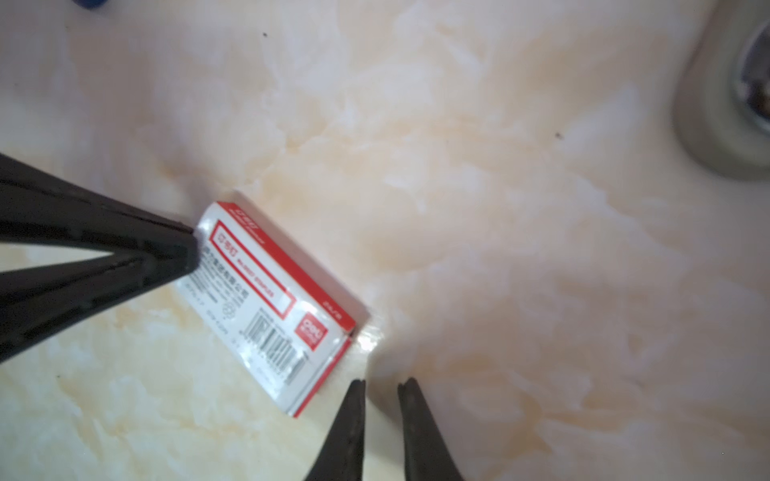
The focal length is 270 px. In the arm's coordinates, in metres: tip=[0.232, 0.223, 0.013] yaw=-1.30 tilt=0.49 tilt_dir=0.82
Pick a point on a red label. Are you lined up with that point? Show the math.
Red label: pixel (311, 331)
Going straight down, the gripper lands at: (383, 386)
Gap right in the picture ≈ -0.024 m
Gap up in the picture ≈ 0.020 m
Picture right, in the arm's axes = (cos(yaw), sin(yaw)) = (cos(-1.30), sin(-1.30)) = (0.267, -0.964)
Picture up, in the arm's axes = (-sin(yaw), cos(yaw)) = (0.964, 0.267)
Move = gap right × picture right + gap up × picture up = -0.024 × (0.267, -0.964) + 0.020 × (0.964, 0.267) = (0.013, 0.028) m
Target = tip + move = (0.232, 0.223) + (0.013, 0.028) = (0.245, 0.251) m
Length of the move = √(0.013² + 0.028²) = 0.031 m
Lined up (within 0.02 m)? 0.031 ≥ 0.02, so no
